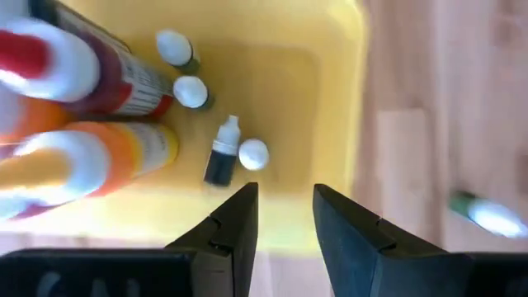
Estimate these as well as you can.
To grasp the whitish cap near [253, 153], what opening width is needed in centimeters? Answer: 1.8 centimetres.
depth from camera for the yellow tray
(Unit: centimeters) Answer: 19.0 centimetres.
